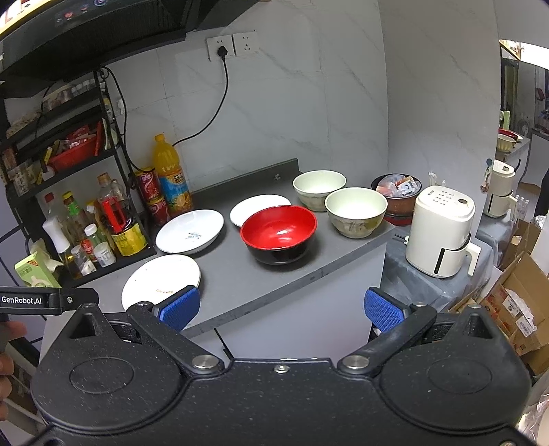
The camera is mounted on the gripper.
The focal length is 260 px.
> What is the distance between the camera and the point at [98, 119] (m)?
0.564 metres
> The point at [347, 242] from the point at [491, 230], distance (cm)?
82.4 centimetres
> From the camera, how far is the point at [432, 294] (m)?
0.704 metres
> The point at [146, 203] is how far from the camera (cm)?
73.0 centimetres
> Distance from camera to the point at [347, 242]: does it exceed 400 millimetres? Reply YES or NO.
YES
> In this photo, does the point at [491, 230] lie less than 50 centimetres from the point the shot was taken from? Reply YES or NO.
NO
